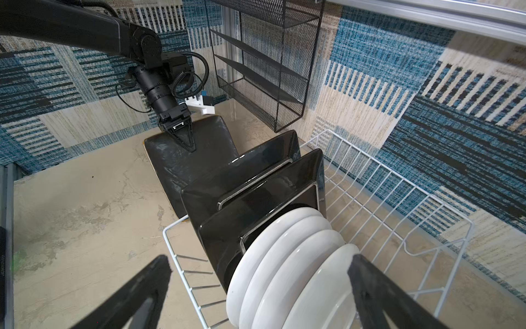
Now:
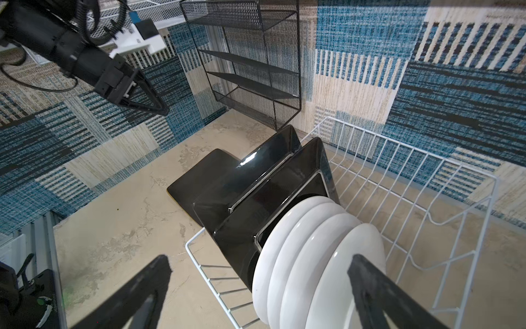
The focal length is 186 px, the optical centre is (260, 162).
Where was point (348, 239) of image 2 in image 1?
[334, 257]
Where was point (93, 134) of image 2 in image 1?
[79, 90]
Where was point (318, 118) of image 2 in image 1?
[317, 129]
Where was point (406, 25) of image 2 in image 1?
[421, 59]
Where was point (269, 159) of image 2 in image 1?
[266, 161]
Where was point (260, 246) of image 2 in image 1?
[245, 248]
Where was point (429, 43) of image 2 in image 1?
[438, 82]
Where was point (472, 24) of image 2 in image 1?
[482, 74]
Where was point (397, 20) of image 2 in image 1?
[414, 53]
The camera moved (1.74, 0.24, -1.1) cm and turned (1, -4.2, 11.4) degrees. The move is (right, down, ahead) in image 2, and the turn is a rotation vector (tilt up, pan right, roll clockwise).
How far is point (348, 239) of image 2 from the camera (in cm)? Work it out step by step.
Match in image 1: (334, 257)
Lens distortion: small, but non-square pixels can throw off triangulation
Depth: about 22.4 cm
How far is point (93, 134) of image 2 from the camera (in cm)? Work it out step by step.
Match in image 1: (79, 90)
Lens distortion: small
Without the rotation = (79, 90) rotated by (-1, 4.2, -11.4) degrees = (95, 131)
Parallax in y = 131 - 134 = -3 px, too small to triangulate
Depth: about 58.2 cm
